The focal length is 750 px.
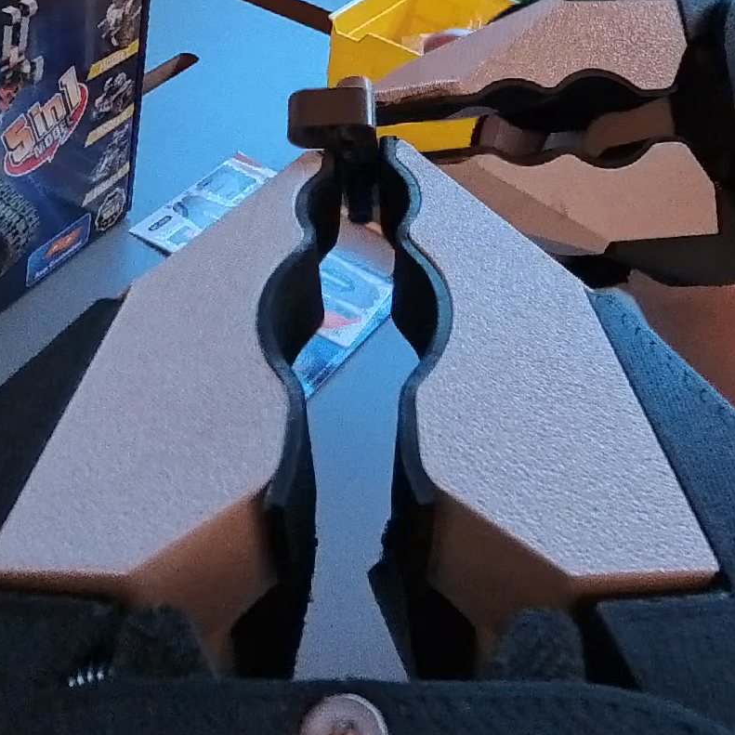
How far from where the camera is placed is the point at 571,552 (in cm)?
7.0

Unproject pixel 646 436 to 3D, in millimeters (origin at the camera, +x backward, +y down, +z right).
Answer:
(-79, 6, 29)

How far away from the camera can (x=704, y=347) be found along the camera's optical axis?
1.155 ft

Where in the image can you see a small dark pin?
(355, 172)

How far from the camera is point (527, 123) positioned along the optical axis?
0.202 m

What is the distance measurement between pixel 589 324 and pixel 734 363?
0.972 ft

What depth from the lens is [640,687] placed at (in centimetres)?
6.3

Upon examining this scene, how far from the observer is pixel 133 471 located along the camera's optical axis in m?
0.077

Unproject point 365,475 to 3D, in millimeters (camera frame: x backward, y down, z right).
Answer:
(-411, 50, 1)

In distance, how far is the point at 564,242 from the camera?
0.175 m

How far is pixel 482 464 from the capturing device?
3.04 inches

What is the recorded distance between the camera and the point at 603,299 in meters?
0.095
